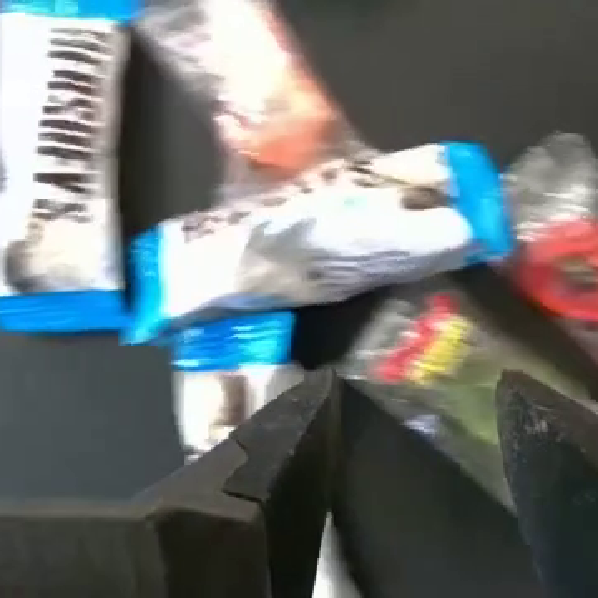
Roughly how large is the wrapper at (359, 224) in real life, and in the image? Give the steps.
True size ≈ 9.4 cm
Endpoints: (133, 282), (499, 189)
Size in pixels = √((499 − 133)² + (282 − 189)²) = 378 px
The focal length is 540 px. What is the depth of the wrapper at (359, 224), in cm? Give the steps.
Distance from the camera = focal length × true size / size in pixels = 540 × 9.4 / 378 = 13.4 cm
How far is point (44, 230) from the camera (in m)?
0.131
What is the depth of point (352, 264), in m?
0.128
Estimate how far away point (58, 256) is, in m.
0.131
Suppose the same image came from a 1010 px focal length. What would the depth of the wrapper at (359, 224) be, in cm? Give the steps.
Distance from the camera = focal length × true size / size in pixels = 1010 × 9.4 / 378 = 25.1 cm
